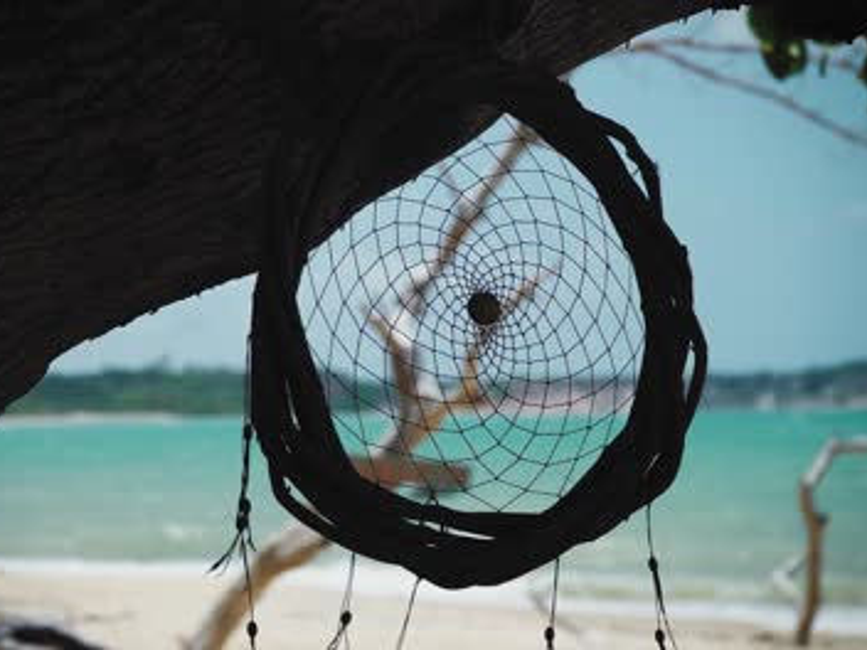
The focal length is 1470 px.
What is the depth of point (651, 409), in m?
1.18
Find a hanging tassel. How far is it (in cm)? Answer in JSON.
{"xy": [242, 513], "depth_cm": 118.9}
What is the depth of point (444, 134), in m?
1.24
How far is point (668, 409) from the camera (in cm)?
118.5
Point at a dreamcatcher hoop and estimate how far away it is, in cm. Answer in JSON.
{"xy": [304, 392], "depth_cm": 115.2}
